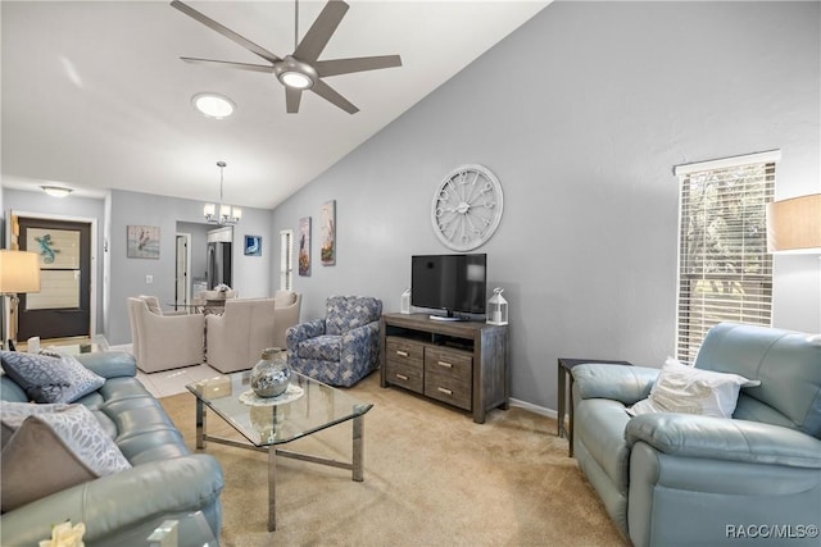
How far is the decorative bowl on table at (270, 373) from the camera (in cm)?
213.3
